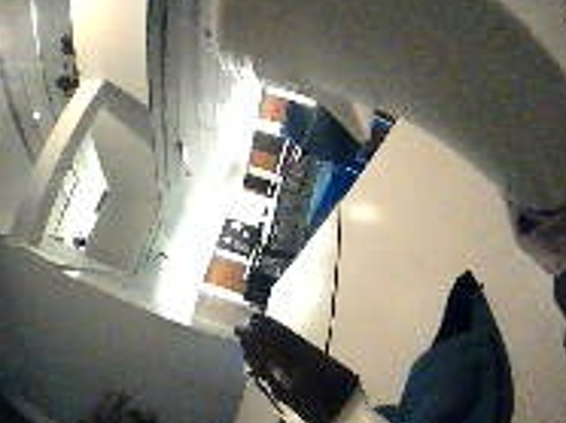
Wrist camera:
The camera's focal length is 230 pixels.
**please estimate depth for the spot at pixel [86, 77]
[m]**
2.66m

**please estimate depth for the spot at pixel [208, 208]
[m]**
5.50m

**please estimate depth for the spot at pixel [400, 257]
[m]**
0.35m

**please estimate depth for the spot at pixel [165, 135]
[m]**
3.79m

**please estimate depth for the spot at pixel [372, 214]
[m]**
0.50m

**please estimate depth for the spot at pixel [138, 406]
[m]**
1.45m

**Depth estimate for the spot at pixel [74, 394], please. [m]**
1.30m

